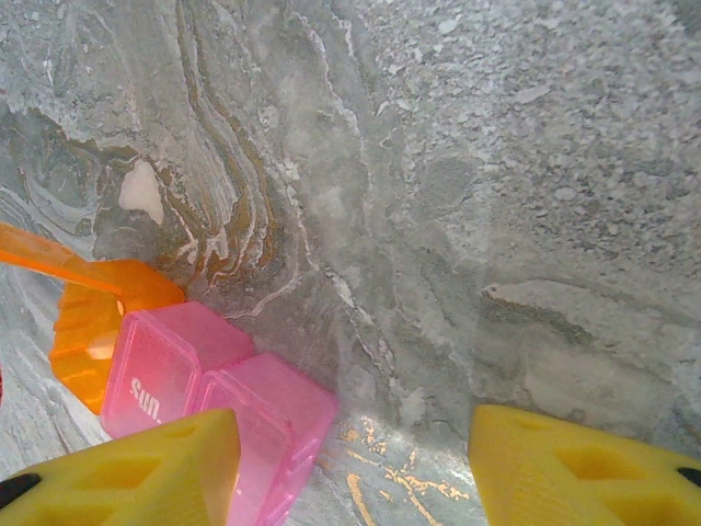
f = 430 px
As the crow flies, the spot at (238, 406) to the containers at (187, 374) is 1.5 cm.
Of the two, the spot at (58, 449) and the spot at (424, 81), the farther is the spot at (58, 449).
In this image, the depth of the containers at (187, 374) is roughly 10.0 cm.
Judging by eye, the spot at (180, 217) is 12.9 cm from the camera.
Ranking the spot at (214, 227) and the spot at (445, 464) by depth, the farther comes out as the spot at (214, 227).
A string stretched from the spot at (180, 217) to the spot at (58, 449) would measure 12.0 cm.
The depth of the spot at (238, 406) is 9.5 cm.
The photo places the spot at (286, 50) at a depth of 10.7 cm.
